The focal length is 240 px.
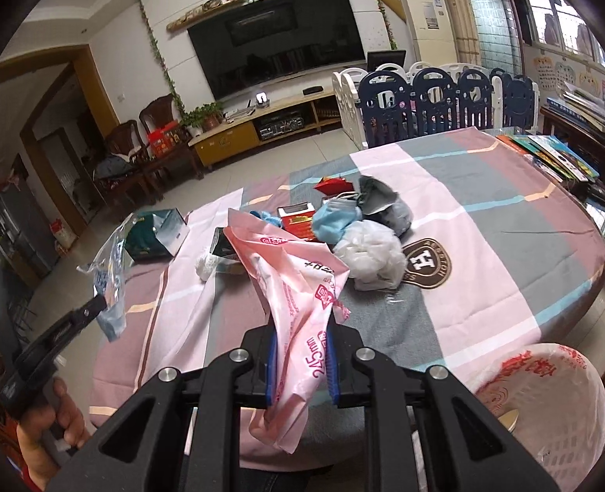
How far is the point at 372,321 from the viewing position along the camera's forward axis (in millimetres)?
247

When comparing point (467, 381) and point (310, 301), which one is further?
point (467, 381)

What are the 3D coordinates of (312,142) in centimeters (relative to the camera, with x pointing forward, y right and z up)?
(204.6, 9.1, 93.4)

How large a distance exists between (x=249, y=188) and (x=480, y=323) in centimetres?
54.4

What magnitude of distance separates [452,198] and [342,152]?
1536mm

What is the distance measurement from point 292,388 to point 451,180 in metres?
0.45

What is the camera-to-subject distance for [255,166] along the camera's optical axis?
6.607 feet

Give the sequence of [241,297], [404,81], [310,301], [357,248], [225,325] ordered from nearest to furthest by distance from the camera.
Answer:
[310,301]
[357,248]
[225,325]
[241,297]
[404,81]

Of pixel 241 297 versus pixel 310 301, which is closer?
pixel 310 301

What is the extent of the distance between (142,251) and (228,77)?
235.7 cm

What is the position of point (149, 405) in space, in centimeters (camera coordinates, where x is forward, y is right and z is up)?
(5.0, -4.7, -4.8)

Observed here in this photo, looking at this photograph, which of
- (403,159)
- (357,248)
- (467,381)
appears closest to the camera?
(467,381)

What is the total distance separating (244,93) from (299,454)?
274.0 cm

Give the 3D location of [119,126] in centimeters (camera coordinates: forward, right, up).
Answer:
(198.3, -218.5, 142.5)

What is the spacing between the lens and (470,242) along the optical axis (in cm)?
27.6

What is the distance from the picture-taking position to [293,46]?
5.998ft

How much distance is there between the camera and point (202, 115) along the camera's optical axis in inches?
76.73

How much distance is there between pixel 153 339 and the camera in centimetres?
30.9

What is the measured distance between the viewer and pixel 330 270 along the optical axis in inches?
4.77

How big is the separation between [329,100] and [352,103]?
789 mm

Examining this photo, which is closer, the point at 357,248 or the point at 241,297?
the point at 357,248

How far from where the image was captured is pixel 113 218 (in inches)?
98.73

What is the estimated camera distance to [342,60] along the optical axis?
6.469 feet
